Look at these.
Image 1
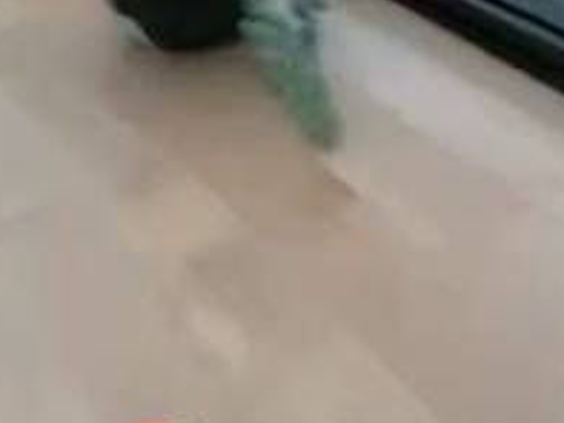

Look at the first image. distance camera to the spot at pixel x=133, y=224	0.384 m
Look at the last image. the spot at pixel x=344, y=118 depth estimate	0.442 m
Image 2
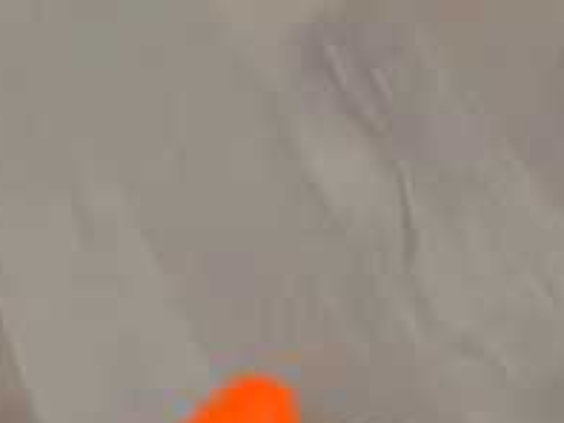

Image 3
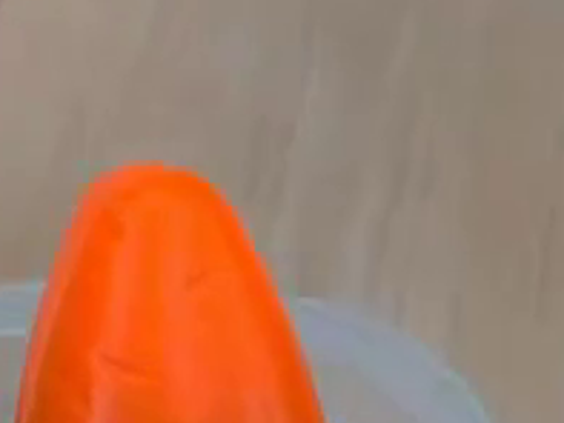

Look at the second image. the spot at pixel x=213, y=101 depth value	0.270 m
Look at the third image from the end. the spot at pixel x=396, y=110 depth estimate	0.444 m
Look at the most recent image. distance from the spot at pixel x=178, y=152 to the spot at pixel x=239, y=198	0.021 m
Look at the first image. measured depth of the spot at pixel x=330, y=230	0.377 m
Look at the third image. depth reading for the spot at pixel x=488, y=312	0.235 m
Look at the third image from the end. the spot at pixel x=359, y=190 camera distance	0.397 m
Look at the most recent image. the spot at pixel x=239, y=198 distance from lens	0.245 m
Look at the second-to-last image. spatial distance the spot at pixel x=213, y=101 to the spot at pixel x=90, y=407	0.095 m
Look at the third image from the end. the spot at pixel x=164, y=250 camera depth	0.371 m
